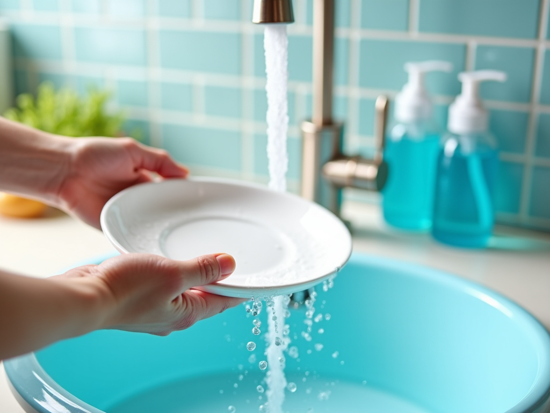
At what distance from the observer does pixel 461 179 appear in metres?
0.82

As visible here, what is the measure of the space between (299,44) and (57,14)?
456 mm

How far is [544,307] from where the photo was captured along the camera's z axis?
0.71 m

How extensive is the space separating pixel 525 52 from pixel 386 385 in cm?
44

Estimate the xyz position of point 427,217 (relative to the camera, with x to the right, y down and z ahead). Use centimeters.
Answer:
(21, 2, 91)

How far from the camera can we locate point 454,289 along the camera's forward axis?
0.74 metres

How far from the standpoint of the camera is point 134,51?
1.09 meters

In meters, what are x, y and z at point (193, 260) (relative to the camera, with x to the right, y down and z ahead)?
(-0.07, 0.04, 0.53)

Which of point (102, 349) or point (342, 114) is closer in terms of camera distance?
point (102, 349)

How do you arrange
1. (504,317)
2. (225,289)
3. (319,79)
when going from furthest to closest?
1. (319,79)
2. (504,317)
3. (225,289)

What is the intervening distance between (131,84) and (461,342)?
0.69 metres

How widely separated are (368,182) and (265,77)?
0.88ft

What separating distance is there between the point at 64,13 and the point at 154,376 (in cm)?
67

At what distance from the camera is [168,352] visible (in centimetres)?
80

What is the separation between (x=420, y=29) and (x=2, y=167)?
0.55 metres

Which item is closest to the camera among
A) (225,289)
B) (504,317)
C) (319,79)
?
(225,289)

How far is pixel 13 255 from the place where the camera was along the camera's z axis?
0.84 m

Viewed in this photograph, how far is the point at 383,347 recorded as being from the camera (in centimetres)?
79

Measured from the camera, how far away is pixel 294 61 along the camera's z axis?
97 cm

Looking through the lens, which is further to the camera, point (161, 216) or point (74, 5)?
point (74, 5)

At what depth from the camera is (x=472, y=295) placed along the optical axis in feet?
2.37

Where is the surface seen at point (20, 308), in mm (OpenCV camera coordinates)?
(-160, 64, 415)
